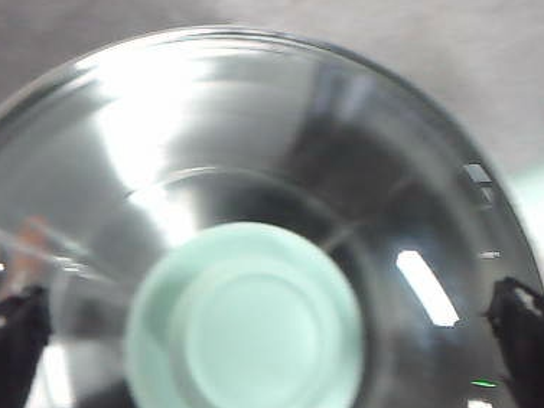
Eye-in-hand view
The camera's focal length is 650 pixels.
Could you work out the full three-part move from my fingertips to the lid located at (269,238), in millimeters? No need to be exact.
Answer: Left by 2 millimetres, up by 9 millimetres, forward by 9 millimetres.
